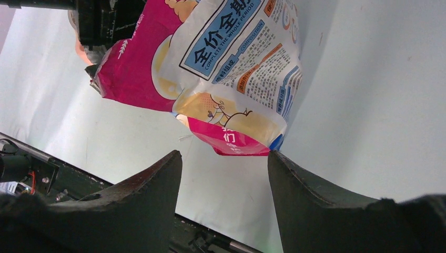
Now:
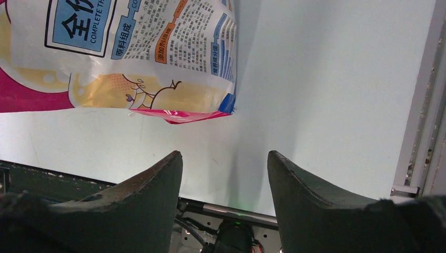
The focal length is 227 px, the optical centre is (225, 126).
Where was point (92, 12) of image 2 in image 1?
[215, 48]
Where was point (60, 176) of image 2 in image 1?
[101, 183]
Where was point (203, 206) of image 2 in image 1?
[230, 243]
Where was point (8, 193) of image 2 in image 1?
[50, 190]
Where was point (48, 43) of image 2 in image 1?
[181, 64]
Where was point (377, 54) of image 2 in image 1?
[427, 123]
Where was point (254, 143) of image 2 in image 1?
hidden
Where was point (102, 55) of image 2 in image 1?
[208, 79]
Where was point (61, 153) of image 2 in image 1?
[108, 161]
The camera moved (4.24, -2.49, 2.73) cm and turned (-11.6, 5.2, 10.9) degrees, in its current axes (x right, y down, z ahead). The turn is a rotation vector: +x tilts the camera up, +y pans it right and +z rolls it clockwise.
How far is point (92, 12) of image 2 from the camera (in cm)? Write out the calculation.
Match in image 1: (215, 48)
Lens distortion: small
With the camera's turn undone = (215, 48) rotated by (11.6, -5.2, -10.9) degrees = (171, -3)
Parallax in x = 171 - 92 = 79 px
Pixels from centre = 171 - 225 = -54 px
Depth = (focal length · move right - pixels from centre · move ahead) / parallax = (227 · 4.24 - (-54) · 2.73) / 79 = (962.48 - (-147.42)) / 79 = 1109.9 / 79 = 14.0 cm
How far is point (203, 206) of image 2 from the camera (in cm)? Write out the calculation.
Match in image 1: (230, 243)
Lens distortion: small
With the camera's turn undone = (230, 243) rotated by (11.6, -5.2, -10.9) degrees = (226, 189)
Parallax in x = 226 - 203 = 23 px
Pixels from centre = 226 - 225 = 1 px
Depth = (focal length · move right - pixels from centre · move ahead) / parallax = (227 · 4.24 - 1 · 2.73) / 23 = (962.48 - 2.73) / 23 = 959.75 / 23 = 41.7 cm
